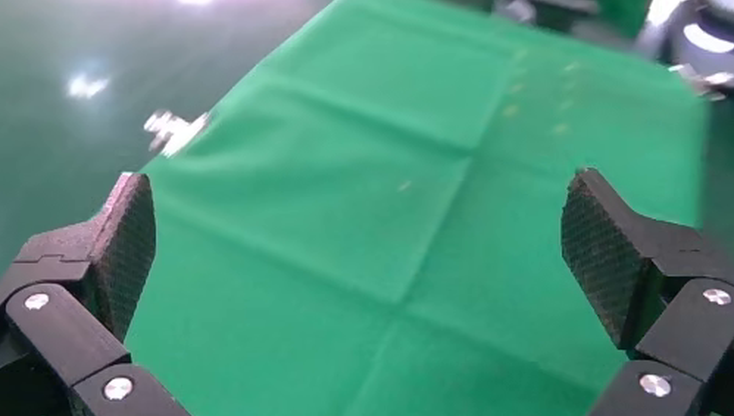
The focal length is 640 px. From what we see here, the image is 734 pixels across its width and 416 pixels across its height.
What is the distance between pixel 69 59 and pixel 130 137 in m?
0.430

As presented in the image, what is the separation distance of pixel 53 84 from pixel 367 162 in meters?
1.485

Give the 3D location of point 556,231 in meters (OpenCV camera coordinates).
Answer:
(0.213, 0.025, 0.746)

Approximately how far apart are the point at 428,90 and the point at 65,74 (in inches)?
57.67

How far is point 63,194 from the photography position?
158.8 cm

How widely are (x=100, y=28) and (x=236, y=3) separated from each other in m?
0.511

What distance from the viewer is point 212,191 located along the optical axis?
2.288 feet

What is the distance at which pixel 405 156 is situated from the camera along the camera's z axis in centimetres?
79.4

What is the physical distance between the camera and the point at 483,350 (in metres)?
0.622

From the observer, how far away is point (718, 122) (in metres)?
1.992

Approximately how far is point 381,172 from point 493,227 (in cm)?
14.3

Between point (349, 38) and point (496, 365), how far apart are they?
54.8 cm

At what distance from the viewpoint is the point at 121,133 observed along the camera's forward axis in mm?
1781

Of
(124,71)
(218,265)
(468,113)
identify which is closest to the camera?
(218,265)

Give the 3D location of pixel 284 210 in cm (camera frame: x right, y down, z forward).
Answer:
(-9.1, 0.2, 69.8)

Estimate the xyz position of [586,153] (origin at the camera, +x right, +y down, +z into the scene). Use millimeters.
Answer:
(282, -72, 848)

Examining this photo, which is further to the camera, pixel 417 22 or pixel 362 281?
pixel 417 22

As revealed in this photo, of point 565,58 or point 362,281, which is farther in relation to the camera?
point 565,58

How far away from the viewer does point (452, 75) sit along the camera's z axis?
0.935 m

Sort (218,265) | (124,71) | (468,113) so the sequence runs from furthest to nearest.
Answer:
1. (124,71)
2. (468,113)
3. (218,265)

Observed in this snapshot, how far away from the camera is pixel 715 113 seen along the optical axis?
6.684 feet

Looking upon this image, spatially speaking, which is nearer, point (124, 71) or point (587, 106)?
point (587, 106)

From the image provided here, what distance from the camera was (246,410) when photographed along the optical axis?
0.538 meters
